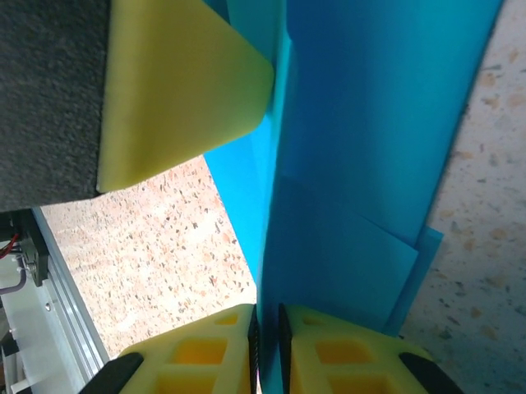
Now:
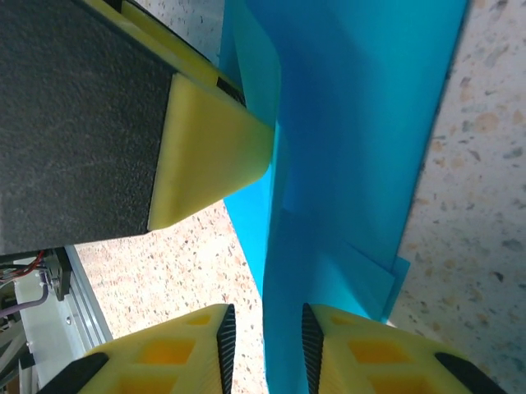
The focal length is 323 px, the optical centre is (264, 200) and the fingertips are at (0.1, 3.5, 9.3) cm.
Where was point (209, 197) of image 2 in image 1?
[184, 150]
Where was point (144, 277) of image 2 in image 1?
[123, 260]
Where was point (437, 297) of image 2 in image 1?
[479, 276]
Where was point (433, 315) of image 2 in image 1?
[472, 298]
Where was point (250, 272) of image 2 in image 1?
[241, 250]
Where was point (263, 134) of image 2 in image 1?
[256, 65]
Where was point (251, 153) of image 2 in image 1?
[240, 93]
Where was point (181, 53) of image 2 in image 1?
out of view
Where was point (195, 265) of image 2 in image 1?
[178, 245]
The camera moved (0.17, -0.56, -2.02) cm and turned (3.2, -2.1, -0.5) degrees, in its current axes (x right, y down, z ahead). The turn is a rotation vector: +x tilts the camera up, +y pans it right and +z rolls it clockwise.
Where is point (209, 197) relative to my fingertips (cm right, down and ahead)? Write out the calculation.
Match in image 1: (184, 150)
Lens distortion: small
Corrected for the turn = (184, 150) rotated by (-3.2, 2.1, 0.5) degrees = (197, 168)
Shift in y = 168 - 197 = -29 px
Pixels from centre = 168 - 200 = -32 px
Depth = (focal length * move down - pixels from centre * move ahead) / shift = (323 * (-0.56) - (-32) * (-2.02)) / (-29) = (-180.88 - 64.64) / (-29) = -245.52 / (-29) = 8.5 cm
Right of the camera = (x - centre x) * depth / focal length = (209 - 264) * 8.5 / 323 = -1.4 cm
Down from the camera = (y - centre y) * depth / focal length = (197 - 200) * 8.5 / 323 = -0.1 cm
Offset = (right, down, depth) - fingertips = (-1.4, -0.1, 8.5) - (0.1, 3.5, 9.3) = (-1.5, -3.6, -0.8) cm
Between the fingers? no
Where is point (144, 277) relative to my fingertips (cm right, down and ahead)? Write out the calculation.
Match in image 1: (123, 260)
Lens distortion: small
Corrected for the turn = (123, 260) rotated by (-3.2, 2.1, 0.5) degrees = (135, 277)
Shift in x = 135 - 144 = -9 px, too small to triangulate
Depth by eye: about 22.6 cm
Right of the camera: about -8.5 cm
Down from the camera: about 5.5 cm
Offset = (right, down, depth) - fingertips = (-8.5, 5.5, 22.6) - (0.1, 3.5, 9.3) = (-8.6, 2.0, 13.3) cm
Between the fingers? no
